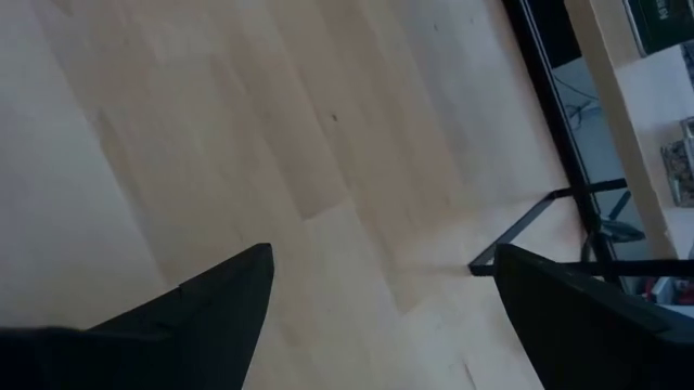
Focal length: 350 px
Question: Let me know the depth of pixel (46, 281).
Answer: I'd say 157 millimeters.

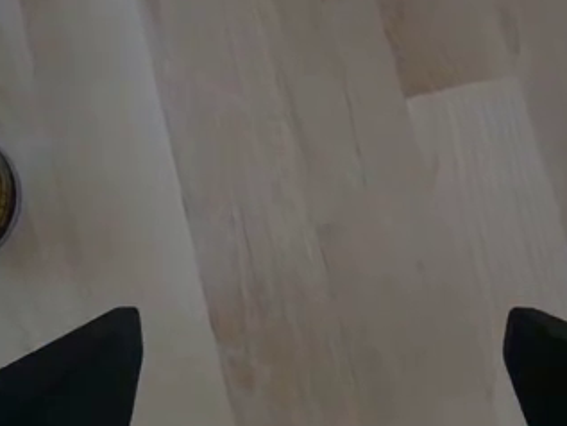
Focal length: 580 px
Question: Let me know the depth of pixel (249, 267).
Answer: I'd say 205 millimeters.

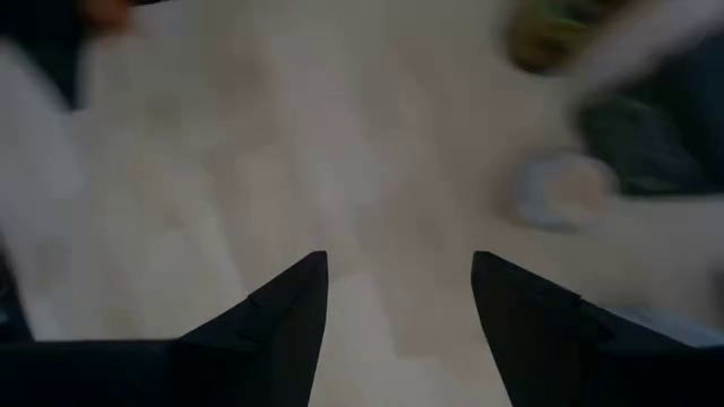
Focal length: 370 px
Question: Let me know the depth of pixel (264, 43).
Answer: I'd say 378 millimeters.

